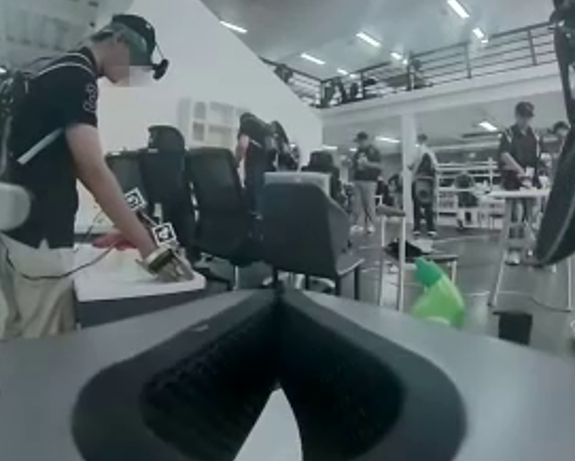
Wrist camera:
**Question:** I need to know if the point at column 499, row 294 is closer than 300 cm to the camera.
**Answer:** Yep

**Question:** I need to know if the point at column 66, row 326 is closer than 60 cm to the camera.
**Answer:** Nope

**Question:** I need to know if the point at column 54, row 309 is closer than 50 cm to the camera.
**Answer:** Nope

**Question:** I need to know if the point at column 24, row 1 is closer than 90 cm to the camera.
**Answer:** Nope

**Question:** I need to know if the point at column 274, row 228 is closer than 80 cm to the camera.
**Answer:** Nope

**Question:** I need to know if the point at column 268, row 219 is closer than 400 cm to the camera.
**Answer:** Yep

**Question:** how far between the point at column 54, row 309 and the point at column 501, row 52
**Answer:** The distance from the point at column 54, row 309 to the point at column 501, row 52 is 665 cm.

